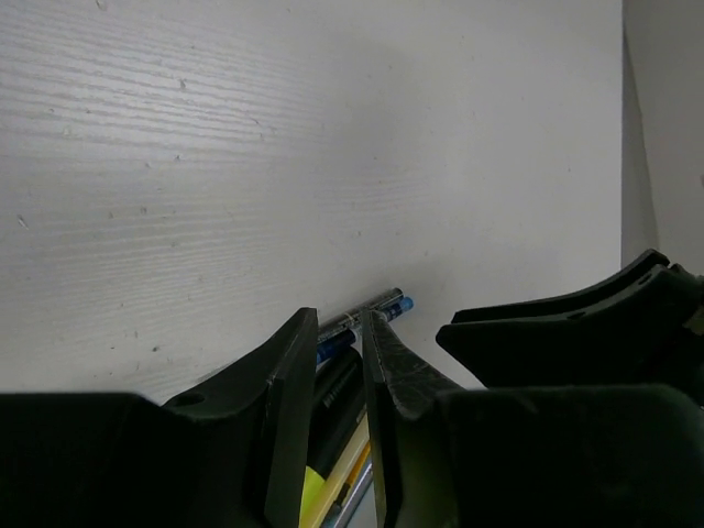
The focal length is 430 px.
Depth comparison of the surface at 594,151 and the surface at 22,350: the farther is the surface at 594,151.
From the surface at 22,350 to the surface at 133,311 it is 0.041 m.
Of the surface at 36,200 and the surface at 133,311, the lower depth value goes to the surface at 36,200.
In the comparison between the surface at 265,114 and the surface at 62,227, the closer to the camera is the surface at 62,227.
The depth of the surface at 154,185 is 0.192 m.
